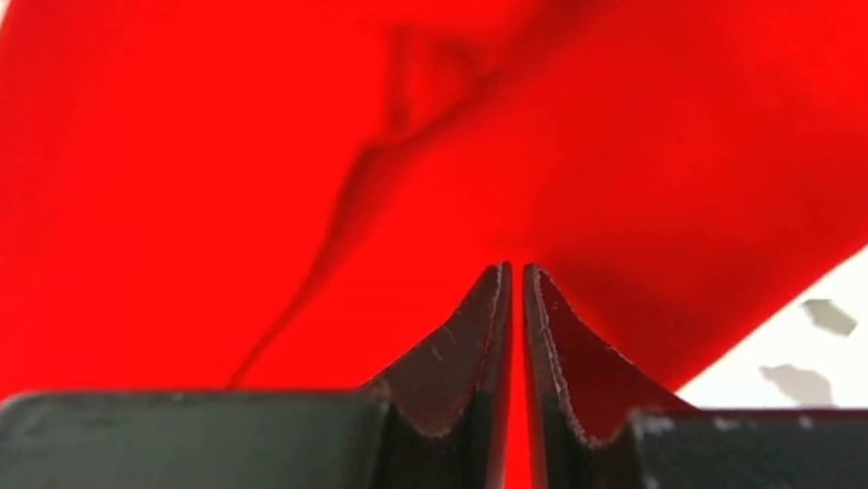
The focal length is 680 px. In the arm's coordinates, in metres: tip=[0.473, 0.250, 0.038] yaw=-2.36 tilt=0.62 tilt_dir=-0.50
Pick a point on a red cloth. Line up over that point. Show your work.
Red cloth: at (354, 43)
Where the gripper would land: (530, 252)
Gap right in the picture ≈ -0.044 m
Gap up in the picture ≈ 0.051 m
Picture right, in the arm's axes = (cos(yaw), sin(yaw)) = (cos(-2.36), sin(-2.36)) = (-0.710, -0.704)
Picture up, in the arm's axes = (-sin(yaw), cos(yaw)) = (0.704, -0.710)
Move = gap right * picture right + gap up * picture up = -0.044 * (-0.710, -0.704) + 0.051 * (0.704, -0.710) = (0.067, -0.005) m
Target = tip + move = (0.473, 0.250) + (0.067, -0.005) = (0.540, 0.245) m
Length of the move = sqrt(0.067^2 + (-0.005)^2) = 0.067 m
Lined up to begin with (within 0.02 m)? 0.067 >= 0.02, so no
